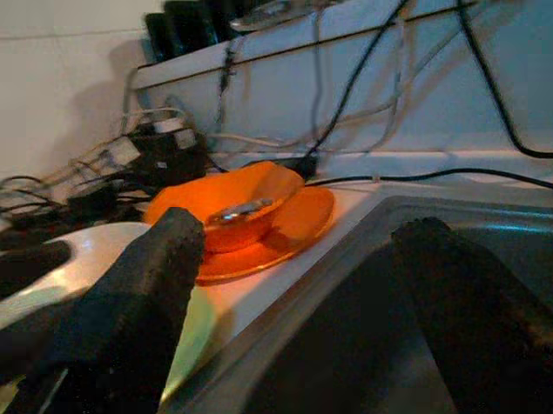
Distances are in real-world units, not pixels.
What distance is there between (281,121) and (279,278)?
0.311 m

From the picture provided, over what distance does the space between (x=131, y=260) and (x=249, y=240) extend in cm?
31.0

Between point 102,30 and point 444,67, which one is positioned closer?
point 444,67

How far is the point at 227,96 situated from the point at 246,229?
1.158ft

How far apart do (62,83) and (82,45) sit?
0.093 metres

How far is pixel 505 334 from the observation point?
0.063 metres

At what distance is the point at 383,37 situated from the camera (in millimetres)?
404

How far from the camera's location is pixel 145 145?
0.674 meters

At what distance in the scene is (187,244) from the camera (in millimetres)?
89

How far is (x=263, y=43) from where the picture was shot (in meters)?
0.514

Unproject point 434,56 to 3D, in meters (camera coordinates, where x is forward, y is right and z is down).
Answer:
(0.381, 0.174, -0.165)

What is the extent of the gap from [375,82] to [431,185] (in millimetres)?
147

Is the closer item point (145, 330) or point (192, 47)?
point (145, 330)

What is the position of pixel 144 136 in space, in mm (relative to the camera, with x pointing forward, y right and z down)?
(676, -255, -136)

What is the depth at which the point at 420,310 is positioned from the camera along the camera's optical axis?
89mm

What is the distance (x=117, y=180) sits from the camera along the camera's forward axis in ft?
2.116

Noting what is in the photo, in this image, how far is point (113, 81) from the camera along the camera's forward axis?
0.777m

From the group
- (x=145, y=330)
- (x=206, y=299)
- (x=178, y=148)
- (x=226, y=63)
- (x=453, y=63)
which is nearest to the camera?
(x=145, y=330)

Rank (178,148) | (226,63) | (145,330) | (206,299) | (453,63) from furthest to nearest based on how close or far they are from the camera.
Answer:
(178,148)
(226,63)
(453,63)
(206,299)
(145,330)

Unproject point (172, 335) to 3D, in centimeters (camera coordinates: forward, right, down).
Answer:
(7.5, -2.2, 2.8)

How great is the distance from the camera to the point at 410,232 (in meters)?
0.096

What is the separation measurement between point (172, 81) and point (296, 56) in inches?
13.26

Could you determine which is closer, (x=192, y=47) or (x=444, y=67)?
(x=444, y=67)
